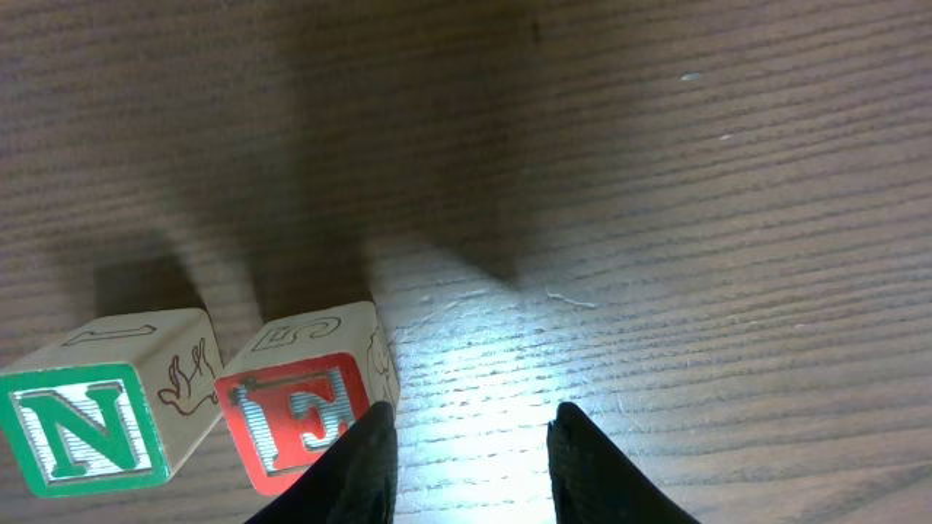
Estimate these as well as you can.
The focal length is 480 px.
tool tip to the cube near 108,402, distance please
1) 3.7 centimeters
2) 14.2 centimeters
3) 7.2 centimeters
3

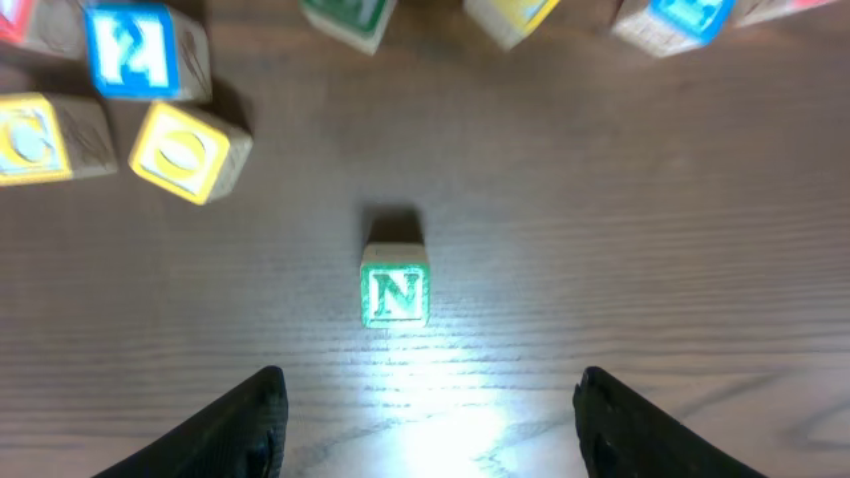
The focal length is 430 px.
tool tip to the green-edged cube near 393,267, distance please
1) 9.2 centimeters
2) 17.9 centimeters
1

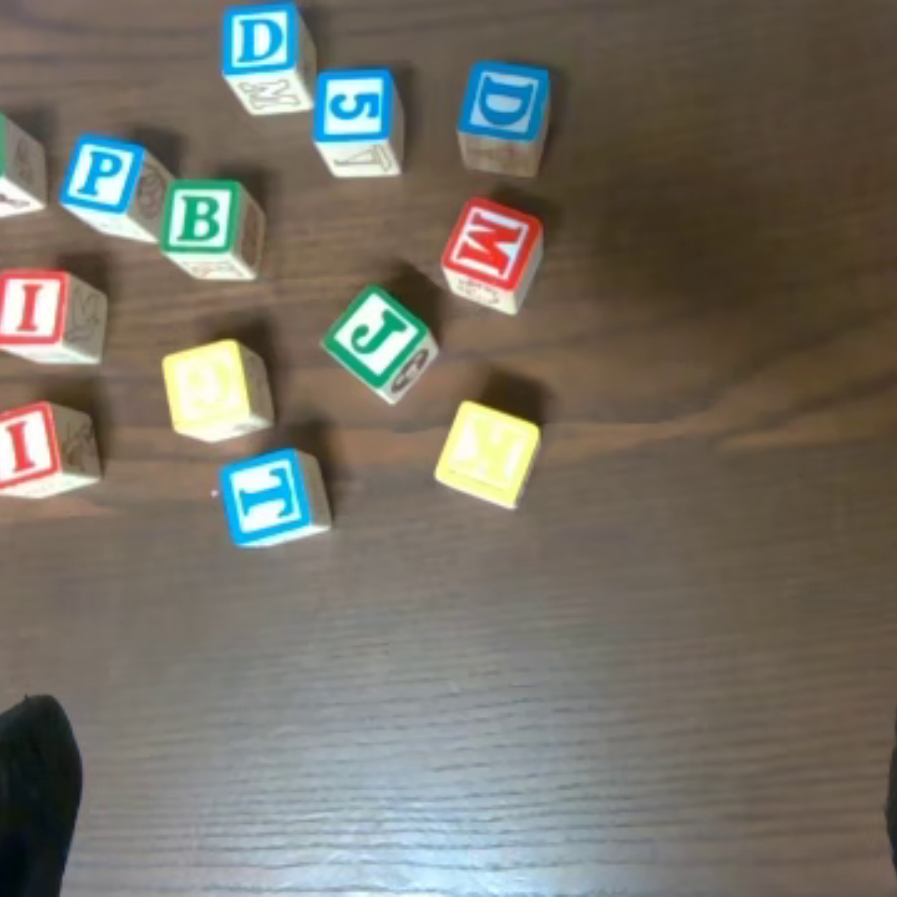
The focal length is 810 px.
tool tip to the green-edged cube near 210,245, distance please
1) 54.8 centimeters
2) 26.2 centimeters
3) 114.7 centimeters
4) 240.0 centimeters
2

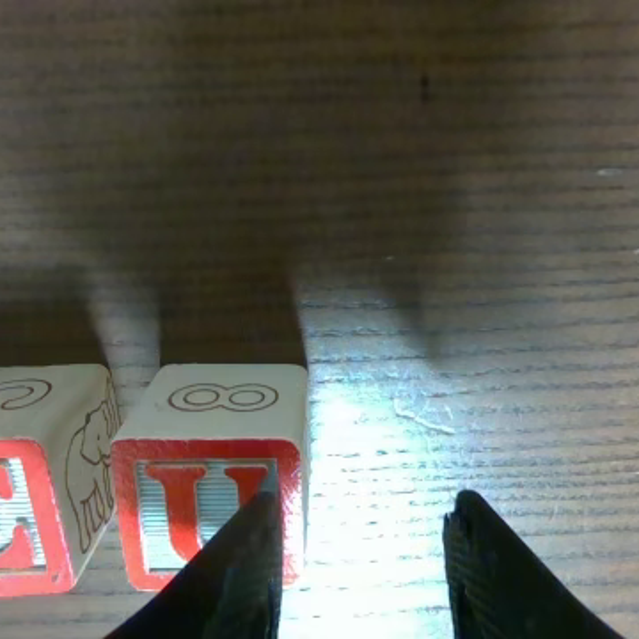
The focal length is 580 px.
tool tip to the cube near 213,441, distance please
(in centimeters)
2.6 centimeters

